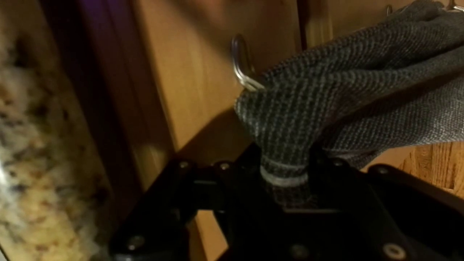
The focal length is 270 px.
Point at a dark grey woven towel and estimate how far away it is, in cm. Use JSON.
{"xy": [363, 96], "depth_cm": 13.9}
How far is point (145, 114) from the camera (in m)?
0.12
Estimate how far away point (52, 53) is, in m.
0.08
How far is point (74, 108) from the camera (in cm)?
8.4
